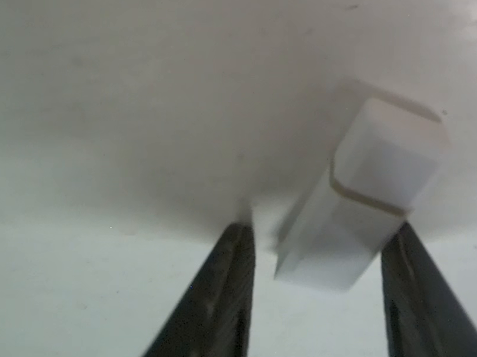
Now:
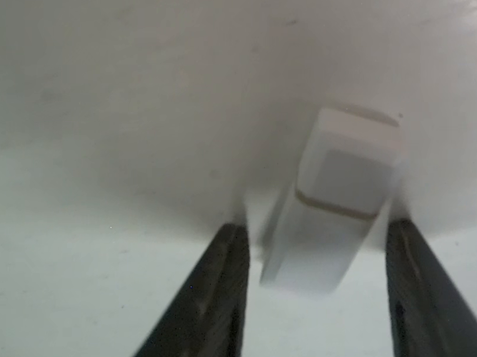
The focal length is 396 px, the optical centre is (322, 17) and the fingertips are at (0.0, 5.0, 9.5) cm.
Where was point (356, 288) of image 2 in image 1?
[369, 285]
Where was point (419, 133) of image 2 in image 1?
[459, 131]
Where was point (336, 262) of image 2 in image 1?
[361, 257]
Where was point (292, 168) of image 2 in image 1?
[326, 159]
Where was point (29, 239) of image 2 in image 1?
[23, 216]
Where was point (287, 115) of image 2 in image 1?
[329, 105]
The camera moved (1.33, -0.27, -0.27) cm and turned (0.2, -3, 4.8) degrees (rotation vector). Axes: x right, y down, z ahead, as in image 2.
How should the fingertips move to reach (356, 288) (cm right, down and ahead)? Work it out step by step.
In image 1: (369, 285)
Lens distortion: small
Without the rotation = (369, 285) rotated by (-0.2, 3, -4.8) degrees = (413, 284)
Parallax in x = 413 - 356 = 57 px
Pixels from centre = 413 - 322 = 91 px
Depth = (focal length × move right - pixels from centre × move ahead) / parallax = (396 × 1.33 - 91 × (-0.27)) / 57 = (526.68 - (-24.57)) / 57 = 551.25 / 57 = 9.7 cm
Right of the camera ≈ 0.8 cm
Down from the camera ≈ 6.2 cm
From the fingertips = (right, down, depth) - fingertips = (0.8, 6.2, 9.7) - (0.0, 5.0, 9.5) = (0.8, 1.2, 0.2) cm
Between the fingers? maybe
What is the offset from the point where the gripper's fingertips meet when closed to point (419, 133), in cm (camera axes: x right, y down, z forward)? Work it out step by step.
In image 1: (459, 131)
Lens distortion: small
Without the rotation = (459, 131) rotated by (-0.2, 3, -4.8) degrees = (492, 122)
Parallax in x = 492 - 419 = 73 px
Pixels from centre = 492 - 322 = 170 px
Depth = (focal length × move right - pixels from centre × move ahead) / parallax = (396 × 1.33 - 170 × (-0.27)) / 73 = (526.68 - (-45.9)) / 73 = 572.58 / 73 = 7.8 cm
Right of the camera = (x - centre x) × depth / focal length = (419 - 322) × 7.8 / 396 = 1.9 cm
Down from the camera = (y - centre y) × depth / focal length = (133 - 17) × 7.8 / 396 = 2.3 cm
From the fingertips = (right, down, depth) - fingertips = (1.9, 2.3, 7.8) - (0.0, 5.0, 9.5) = (1.9, -2.7, -1.7) cm
Between the fingers? no
